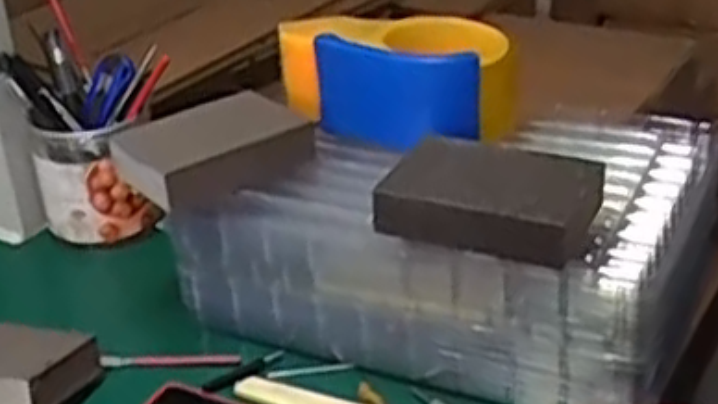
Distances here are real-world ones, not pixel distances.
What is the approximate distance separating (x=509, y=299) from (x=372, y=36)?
187mm

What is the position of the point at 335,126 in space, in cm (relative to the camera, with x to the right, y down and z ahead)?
(-1.4, -4.6, 66.6)

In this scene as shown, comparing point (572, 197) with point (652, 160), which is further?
point (652, 160)

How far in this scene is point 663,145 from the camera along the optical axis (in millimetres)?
639

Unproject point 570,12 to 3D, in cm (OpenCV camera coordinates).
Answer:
(40.0, -35.7, 206.6)

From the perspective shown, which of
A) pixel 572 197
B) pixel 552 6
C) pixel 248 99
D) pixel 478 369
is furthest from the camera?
pixel 552 6

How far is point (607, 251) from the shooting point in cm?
54.7

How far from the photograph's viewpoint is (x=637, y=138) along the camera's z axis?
25.31 inches

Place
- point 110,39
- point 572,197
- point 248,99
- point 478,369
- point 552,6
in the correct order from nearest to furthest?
point 572,197, point 478,369, point 248,99, point 110,39, point 552,6

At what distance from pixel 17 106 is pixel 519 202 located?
13.84 inches

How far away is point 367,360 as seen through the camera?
60.8 cm

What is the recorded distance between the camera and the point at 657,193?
0.600m

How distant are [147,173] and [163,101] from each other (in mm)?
678

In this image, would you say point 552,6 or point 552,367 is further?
point 552,6

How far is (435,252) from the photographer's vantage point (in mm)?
549

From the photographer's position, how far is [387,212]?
0.546 metres

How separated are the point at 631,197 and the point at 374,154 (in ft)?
0.488

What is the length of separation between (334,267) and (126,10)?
33.15 inches

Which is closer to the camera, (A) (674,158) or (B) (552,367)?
(B) (552,367)

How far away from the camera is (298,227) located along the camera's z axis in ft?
1.927

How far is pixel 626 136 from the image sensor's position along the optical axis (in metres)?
0.648

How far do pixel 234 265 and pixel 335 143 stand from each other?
0.099 m

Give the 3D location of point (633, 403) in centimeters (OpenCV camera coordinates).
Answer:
(13.8, 10.1, 54.7)
